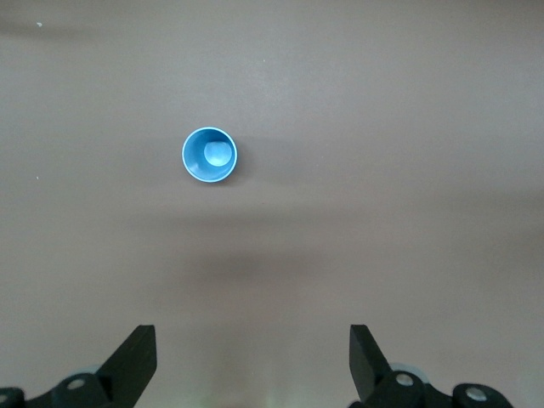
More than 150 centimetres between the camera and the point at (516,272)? No.
